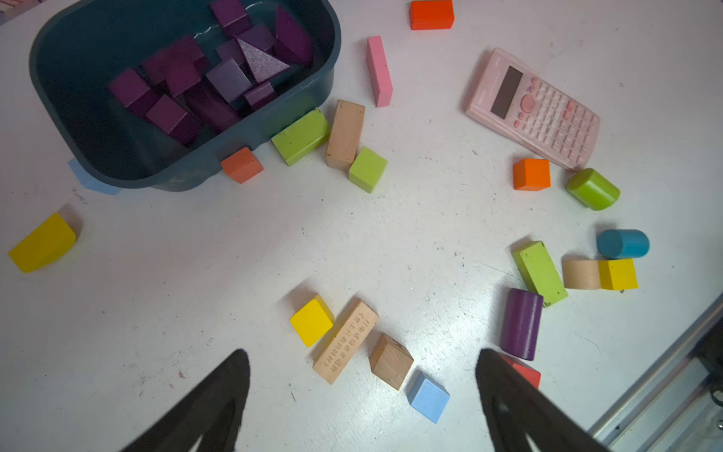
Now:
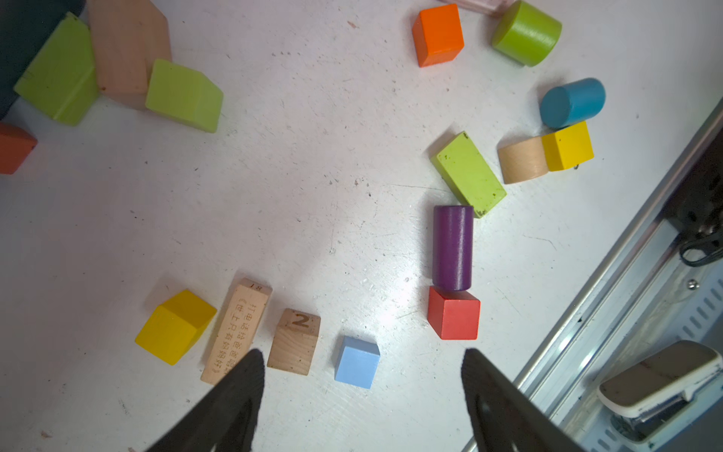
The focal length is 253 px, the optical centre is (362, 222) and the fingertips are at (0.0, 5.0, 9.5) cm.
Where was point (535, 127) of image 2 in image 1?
[591, 252]
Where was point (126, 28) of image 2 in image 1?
[353, 126]
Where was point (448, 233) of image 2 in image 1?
[521, 311]
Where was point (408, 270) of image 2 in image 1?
[480, 332]
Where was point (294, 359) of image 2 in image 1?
[392, 373]
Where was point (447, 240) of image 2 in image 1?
[519, 317]
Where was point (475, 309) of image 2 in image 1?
[535, 379]
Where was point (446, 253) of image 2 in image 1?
[516, 327]
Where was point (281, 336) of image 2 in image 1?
[387, 350]
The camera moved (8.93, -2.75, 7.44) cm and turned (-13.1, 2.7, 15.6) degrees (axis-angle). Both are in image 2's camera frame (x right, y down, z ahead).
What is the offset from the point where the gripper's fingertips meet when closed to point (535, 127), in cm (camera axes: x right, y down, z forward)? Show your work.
Same point in image 1: (591, 252)
Lens distortion: small
With the camera's turn undone = (591, 252) rotated by (13.1, -2.7, -15.6) degrees = (568, 134)
Shift in x = 568 - 535 = 33 px
Pixels from centre = 568 - 362 = 206 px
Depth = (focal length · move right - pixels from centre · move ahead) / shift = (253 · 8.93 - 206 · 7.44) / 33 = (2259.29 - 1532.64) / 33 = 726.65 / 33 = 22.0 cm
Right of the camera ≈ 15.0 cm
Down from the camera ≈ -7.7 cm
From the fingertips = (right, down, depth) - fingertips = (15.0, -7.7, 22.0) - (0.0, 5.0, 9.5) = (15.0, -12.7, 12.5) cm
Between the fingers? no
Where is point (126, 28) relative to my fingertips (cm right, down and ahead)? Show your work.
Same point in image 1: (353, 126)
Lens distortion: small
With the camera's turn undone = (353, 126) rotated by (13.1, -2.7, -15.6) degrees = (302, 61)
Shift in x = 302 - 126 = 176 px
Pixels from centre = 302 - 362 = -60 px
Depth = (focal length · move right - pixels from centre · move ahead) / shift = (253 · 8.93 - (-60) · 7.44) / 176 = (2259.29 - (-446.4)) / 176 = 2705.69 / 176 = 15.4 cm
Right of the camera ≈ -14.4 cm
Down from the camera ≈ -11.1 cm
From the fingertips = (right, down, depth) - fingertips = (-14.4, -11.1, 15.4) - (0.0, 5.0, 9.5) = (-14.4, -16.1, 5.9) cm
Between the fingers? no
